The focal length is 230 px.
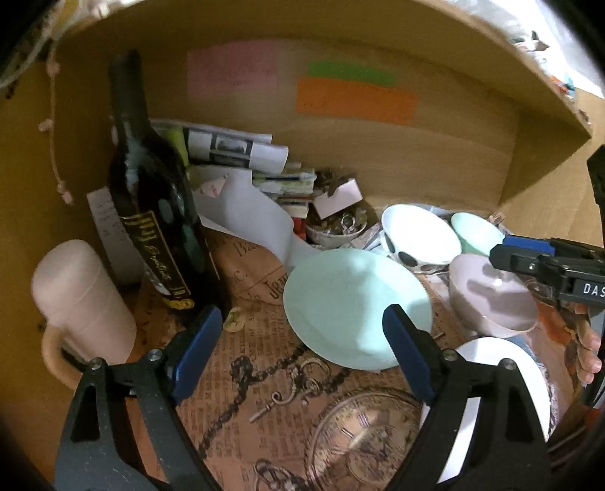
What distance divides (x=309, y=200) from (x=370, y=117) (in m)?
0.19

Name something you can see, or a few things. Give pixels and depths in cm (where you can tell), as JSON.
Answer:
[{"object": "dark wine bottle", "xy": [151, 211], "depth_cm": 14.8}, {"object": "mint bowl", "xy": [476, 232], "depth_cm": 39.0}, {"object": "white plate", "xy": [529, 381]}, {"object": "pink mug", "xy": [79, 301]}, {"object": "mint plate", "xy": [355, 301], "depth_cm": 28.0}, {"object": "white bowl", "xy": [419, 234], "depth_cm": 38.1}]

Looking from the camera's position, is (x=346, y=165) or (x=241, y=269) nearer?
(x=241, y=269)

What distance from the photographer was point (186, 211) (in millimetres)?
178

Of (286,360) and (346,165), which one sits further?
(346,165)

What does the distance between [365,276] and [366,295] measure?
3.6cm

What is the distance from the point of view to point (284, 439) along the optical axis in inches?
5.75

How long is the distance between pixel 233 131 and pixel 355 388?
286mm

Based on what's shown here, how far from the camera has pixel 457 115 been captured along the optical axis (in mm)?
318

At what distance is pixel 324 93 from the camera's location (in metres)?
0.30

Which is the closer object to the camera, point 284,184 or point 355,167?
point 284,184

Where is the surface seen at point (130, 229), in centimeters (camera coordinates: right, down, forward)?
(-13.7, -1.3, 14.9)

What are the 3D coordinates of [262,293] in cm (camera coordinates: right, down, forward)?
(-4.5, 5.6, 26.2)

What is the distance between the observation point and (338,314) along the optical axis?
0.27 meters

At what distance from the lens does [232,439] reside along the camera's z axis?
5.55 inches

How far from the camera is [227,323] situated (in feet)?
0.81

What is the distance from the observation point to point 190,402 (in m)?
0.17

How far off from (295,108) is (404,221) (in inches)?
10.44
